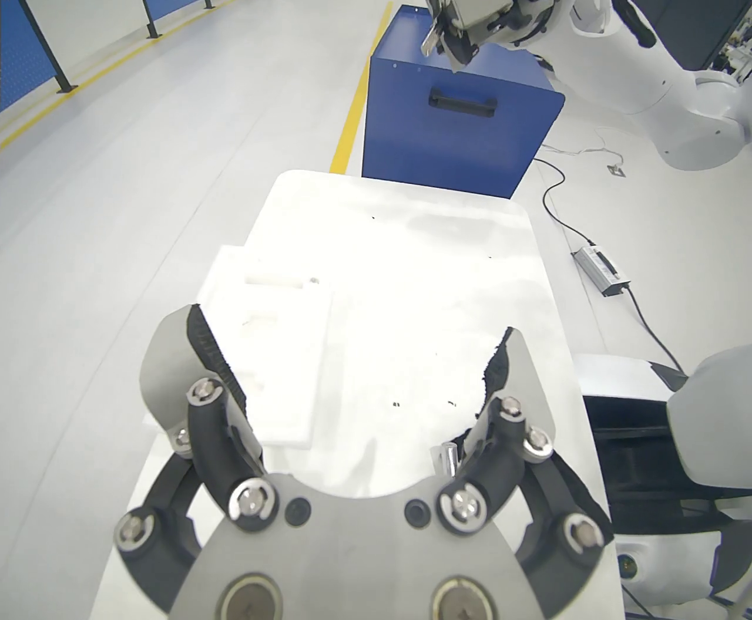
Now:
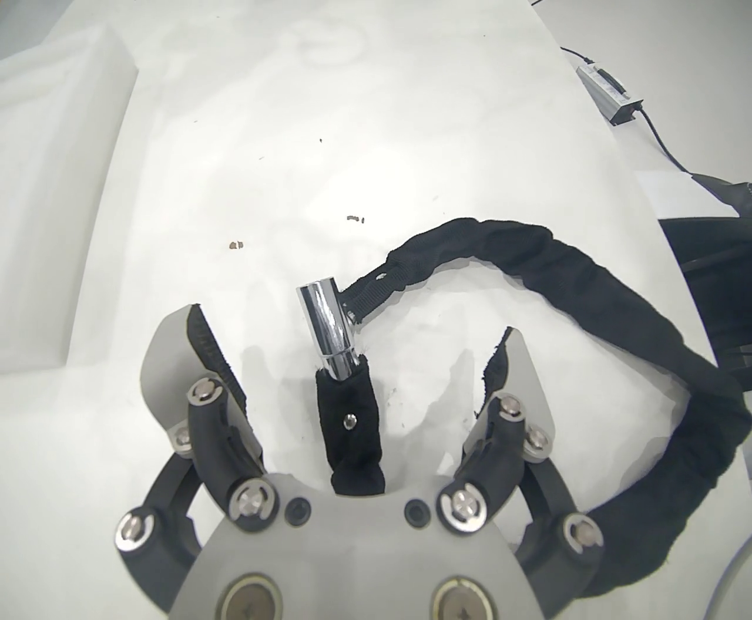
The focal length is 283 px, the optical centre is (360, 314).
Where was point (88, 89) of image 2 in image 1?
[327, 298]
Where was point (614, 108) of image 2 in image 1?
[606, 285]
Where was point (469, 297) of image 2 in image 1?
hidden
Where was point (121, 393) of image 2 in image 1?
[341, 470]
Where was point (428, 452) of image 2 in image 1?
hidden
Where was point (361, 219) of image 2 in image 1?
[454, 405]
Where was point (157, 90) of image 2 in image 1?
[349, 294]
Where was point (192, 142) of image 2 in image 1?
[372, 337]
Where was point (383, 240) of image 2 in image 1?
[463, 418]
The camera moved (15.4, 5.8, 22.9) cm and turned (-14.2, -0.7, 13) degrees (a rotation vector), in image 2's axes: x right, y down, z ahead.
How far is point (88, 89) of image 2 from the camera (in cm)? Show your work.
Match in image 1: (327, 298)
Lens distortion: too large to triangulate
Estimated depth ≈ 19.9 cm
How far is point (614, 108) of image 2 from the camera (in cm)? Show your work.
Match in image 1: (606, 285)
Lens distortion: too large to triangulate
Estimated depth ≈ 96.7 cm
